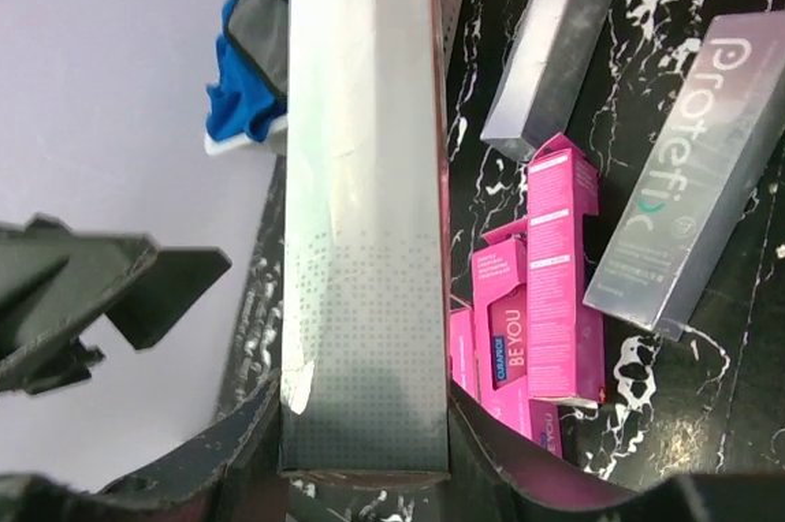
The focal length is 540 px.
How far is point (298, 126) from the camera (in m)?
0.133
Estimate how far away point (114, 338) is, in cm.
69.8
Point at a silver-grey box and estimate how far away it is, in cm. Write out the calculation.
Position in the image: (737, 101)
Endpoints: (632, 323), (779, 11)
Size in the image = sqrt((779 - 632)**2 + (323 - 11)**2) = 345 px
Real size ~ 16.8 cm
Depth = focal length * real size / size in the image = 540 * 16.8 / 345 = 26.3 cm
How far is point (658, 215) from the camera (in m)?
0.287
